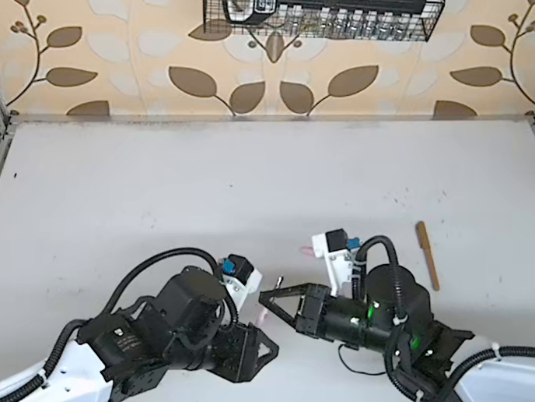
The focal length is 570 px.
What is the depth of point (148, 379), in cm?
58.2
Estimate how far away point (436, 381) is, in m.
0.631
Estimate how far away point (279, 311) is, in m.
0.767
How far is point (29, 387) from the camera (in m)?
0.497
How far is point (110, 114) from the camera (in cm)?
125.9
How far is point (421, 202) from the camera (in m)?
1.085
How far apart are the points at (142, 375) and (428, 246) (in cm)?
62.7
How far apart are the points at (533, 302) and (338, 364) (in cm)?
42.7
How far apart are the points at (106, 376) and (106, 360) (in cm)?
1.9
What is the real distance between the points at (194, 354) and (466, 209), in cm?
65.8
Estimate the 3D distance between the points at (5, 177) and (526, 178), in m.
1.026
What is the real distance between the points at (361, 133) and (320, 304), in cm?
58.8
